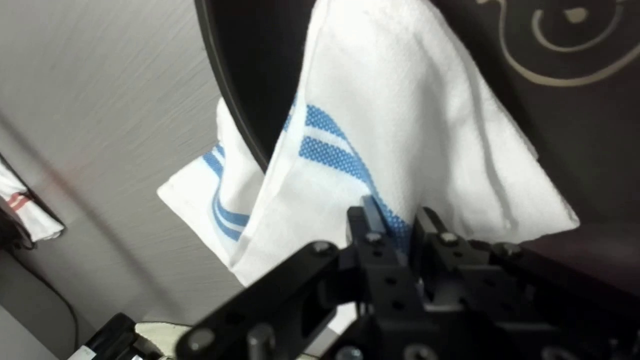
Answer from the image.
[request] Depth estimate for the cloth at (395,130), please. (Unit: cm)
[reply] about 14.4 cm
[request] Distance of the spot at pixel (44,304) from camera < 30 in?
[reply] no
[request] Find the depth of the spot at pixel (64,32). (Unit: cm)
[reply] about 34.8 cm
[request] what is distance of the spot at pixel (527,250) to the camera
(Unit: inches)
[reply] about 4.8 in
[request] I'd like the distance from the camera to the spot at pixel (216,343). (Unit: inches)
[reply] about 3.3 in
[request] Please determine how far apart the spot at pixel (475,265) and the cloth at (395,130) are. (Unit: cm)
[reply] about 5.9 cm
